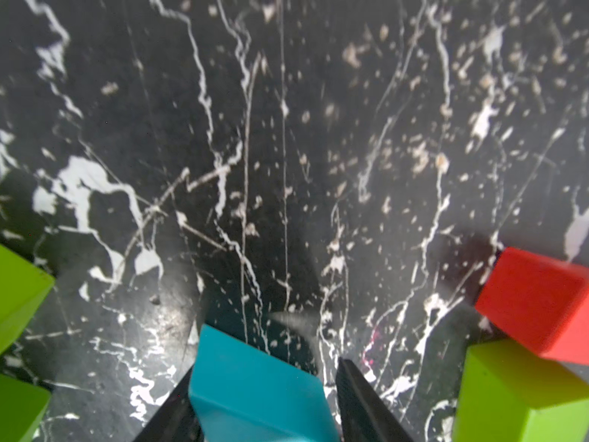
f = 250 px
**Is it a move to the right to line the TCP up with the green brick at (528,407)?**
yes

